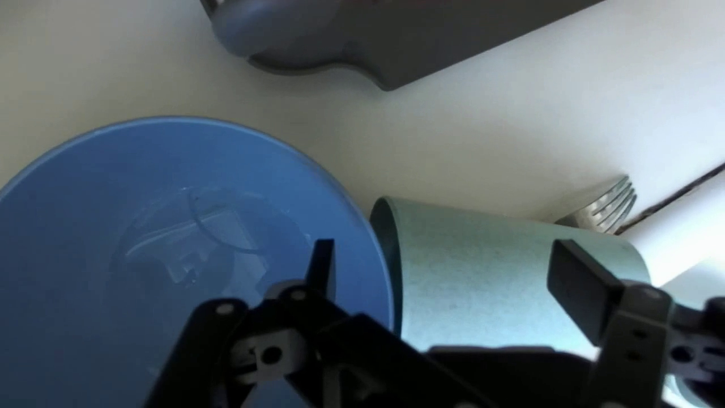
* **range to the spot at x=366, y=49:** 0.214 m
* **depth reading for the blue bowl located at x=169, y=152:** 0.186 m
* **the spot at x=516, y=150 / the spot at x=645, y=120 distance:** 0.089 m
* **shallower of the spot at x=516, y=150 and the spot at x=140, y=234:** the spot at x=140, y=234
